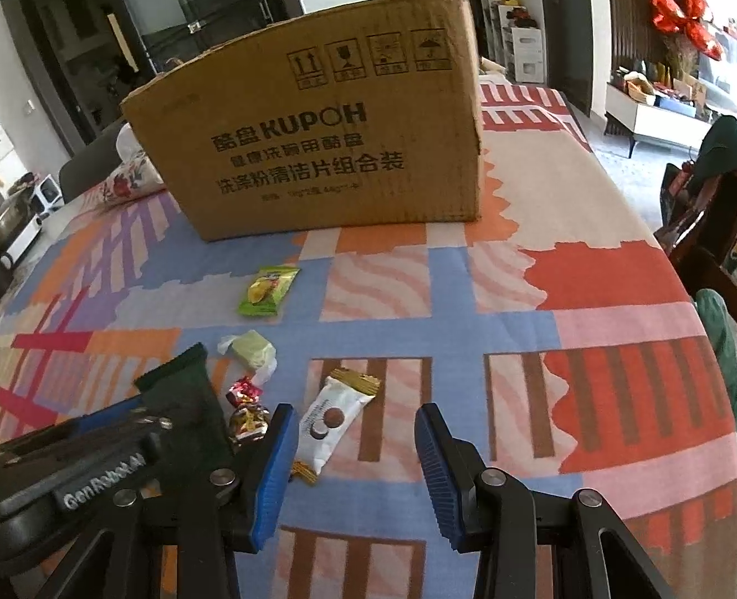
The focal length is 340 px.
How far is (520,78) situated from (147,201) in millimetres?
3533

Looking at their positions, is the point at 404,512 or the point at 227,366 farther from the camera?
the point at 227,366

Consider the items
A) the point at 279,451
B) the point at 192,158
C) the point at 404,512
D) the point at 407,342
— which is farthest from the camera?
the point at 192,158

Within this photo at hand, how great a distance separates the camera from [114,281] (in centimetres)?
28.7

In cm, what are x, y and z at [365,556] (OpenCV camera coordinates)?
(0.0, 10.2, 10.9)

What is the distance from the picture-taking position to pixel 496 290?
0.182 meters

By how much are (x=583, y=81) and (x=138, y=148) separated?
3004 mm

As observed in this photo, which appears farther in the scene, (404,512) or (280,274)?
(280,274)

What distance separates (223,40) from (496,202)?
1549 mm

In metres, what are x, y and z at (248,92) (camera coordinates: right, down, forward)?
(-0.067, -0.121, 0.162)

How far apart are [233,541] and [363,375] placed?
0.357ft

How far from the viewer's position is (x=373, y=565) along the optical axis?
10.6 cm

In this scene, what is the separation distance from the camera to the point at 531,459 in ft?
0.398

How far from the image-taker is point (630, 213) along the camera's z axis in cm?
20.2

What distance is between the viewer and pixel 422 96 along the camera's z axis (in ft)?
0.511

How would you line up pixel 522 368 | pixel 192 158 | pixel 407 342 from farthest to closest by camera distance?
pixel 192 158 > pixel 407 342 > pixel 522 368

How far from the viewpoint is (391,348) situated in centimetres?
17.3

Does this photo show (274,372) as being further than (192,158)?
No

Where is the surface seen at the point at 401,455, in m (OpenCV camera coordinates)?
(0.015, 0.067, 0.136)

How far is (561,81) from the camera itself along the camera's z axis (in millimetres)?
2323

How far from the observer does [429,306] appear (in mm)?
185

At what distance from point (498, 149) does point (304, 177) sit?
0.634 feet

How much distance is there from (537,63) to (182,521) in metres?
3.762
